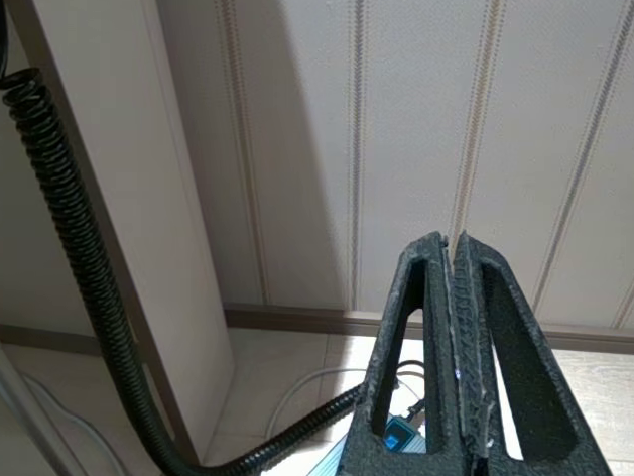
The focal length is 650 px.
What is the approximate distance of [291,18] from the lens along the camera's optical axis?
61.1 cm

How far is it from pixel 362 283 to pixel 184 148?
1.004 ft

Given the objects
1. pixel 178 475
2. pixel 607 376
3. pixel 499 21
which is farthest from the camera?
pixel 607 376

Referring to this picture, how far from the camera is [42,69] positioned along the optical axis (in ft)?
1.336

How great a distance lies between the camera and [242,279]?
90.8cm

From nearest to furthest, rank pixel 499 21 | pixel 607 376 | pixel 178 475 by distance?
1. pixel 499 21
2. pixel 178 475
3. pixel 607 376

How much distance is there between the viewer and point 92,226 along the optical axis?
1.514 feet

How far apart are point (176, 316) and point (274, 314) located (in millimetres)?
294

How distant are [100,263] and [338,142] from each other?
0.308 m

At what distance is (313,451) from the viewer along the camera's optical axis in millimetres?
806

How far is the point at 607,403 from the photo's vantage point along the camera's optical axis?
0.795m

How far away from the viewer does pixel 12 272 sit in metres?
0.897

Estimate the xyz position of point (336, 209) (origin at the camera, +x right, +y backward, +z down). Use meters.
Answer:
(0.024, -0.775, -0.033)

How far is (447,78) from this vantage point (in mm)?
619

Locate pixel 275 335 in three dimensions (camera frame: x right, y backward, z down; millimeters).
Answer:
(-59, -942, 142)

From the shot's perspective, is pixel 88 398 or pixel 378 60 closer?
pixel 378 60

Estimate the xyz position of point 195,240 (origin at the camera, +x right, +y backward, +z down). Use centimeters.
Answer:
(-13.1, -72.5, 0.4)

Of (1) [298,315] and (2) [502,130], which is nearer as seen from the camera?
(2) [502,130]

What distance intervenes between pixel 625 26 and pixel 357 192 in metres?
0.330

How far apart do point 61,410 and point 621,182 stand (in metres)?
0.742

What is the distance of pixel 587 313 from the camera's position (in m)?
0.815

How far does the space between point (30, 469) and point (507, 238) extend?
64.5 centimetres
